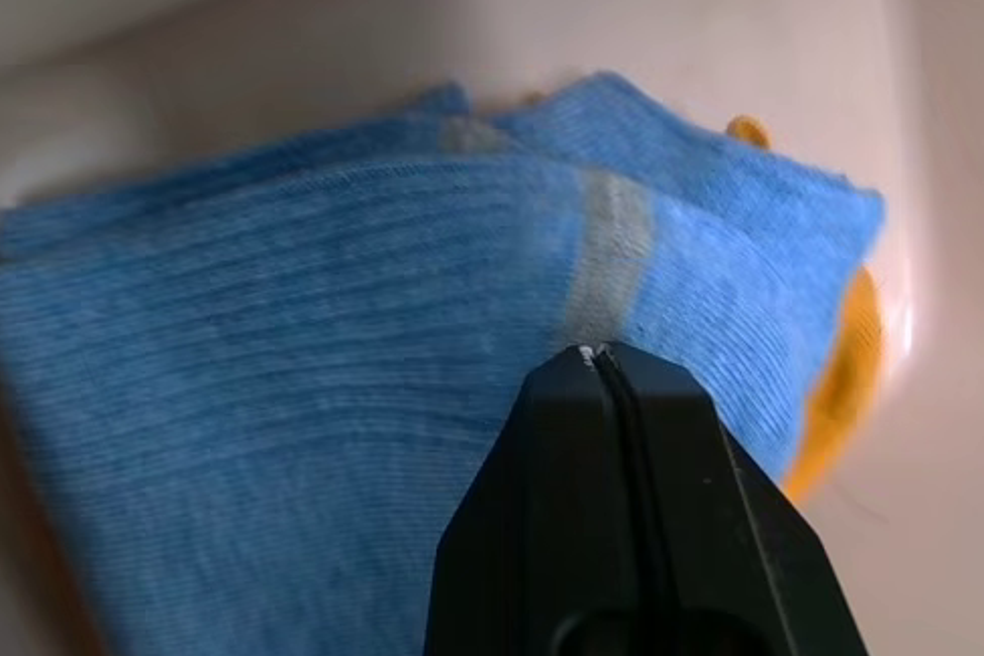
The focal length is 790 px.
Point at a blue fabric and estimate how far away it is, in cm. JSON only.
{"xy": [261, 352], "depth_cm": 9.9}
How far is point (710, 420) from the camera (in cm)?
7.4
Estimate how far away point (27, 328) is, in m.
0.094
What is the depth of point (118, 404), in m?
0.098
